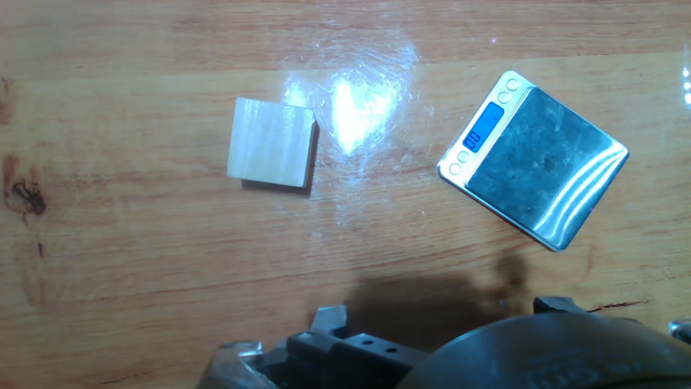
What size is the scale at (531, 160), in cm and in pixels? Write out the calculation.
True size ≈ 12.4 cm
Opposite edges: (471, 120), (595, 204)
Size in the image = √((595 − 471)² + (204 − 120)²) = 150 px
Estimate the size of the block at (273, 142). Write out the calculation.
True size ≈ 6.0 cm
Opposite edges: (232, 136), (310, 149)
Size in the image = √((310 − 232)² + (149 − 136)²) = 79 px
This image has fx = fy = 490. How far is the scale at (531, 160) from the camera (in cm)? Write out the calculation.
Depth = focal length × true size / size in the image = 490 × 12.4 / 150 = 40.5 cm
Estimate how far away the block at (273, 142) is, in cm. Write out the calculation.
Depth = focal length × true size / size in the image = 490 × 6.0 / 79 = 37.2 cm
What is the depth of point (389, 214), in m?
0.427
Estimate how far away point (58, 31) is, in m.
0.423
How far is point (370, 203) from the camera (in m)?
0.426
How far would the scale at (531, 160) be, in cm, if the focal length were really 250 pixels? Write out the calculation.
Depth = focal length × true size / size in the image = 250 × 12.4 / 150 = 20.7 cm
